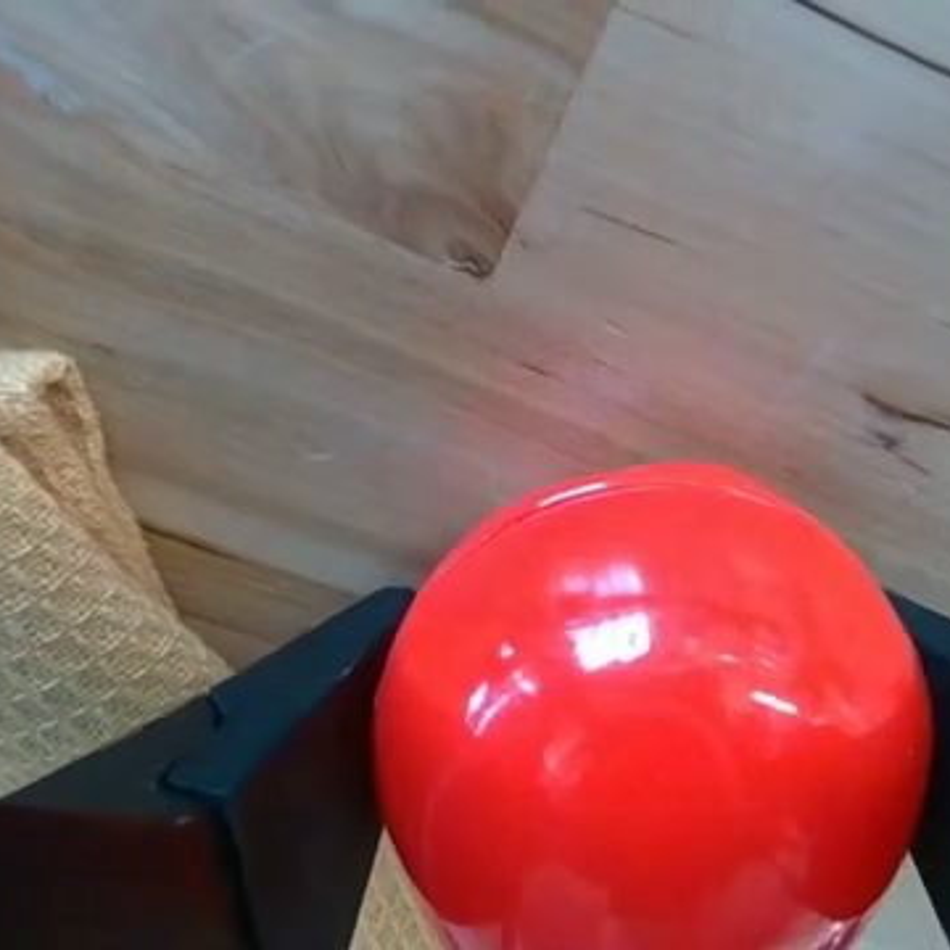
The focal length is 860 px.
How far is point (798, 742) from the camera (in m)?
0.071
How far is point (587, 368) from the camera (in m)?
0.089
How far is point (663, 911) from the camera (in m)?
0.071
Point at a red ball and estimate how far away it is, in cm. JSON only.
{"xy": [655, 697], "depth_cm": 7.1}
